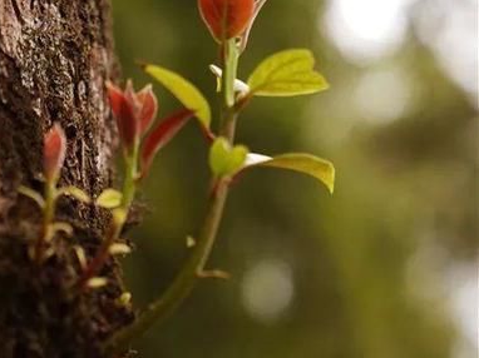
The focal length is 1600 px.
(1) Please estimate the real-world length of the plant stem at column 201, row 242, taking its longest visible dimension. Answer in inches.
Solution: roughly 3.6 in
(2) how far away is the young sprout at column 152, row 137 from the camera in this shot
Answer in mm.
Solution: roughly 484 mm
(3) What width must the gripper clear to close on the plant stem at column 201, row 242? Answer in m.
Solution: roughly 0.005 m
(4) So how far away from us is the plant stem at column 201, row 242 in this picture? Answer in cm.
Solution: roughly 45.0 cm
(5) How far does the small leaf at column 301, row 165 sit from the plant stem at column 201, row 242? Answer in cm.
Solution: roughly 6.1 cm
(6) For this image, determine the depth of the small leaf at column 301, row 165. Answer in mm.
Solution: roughly 498 mm
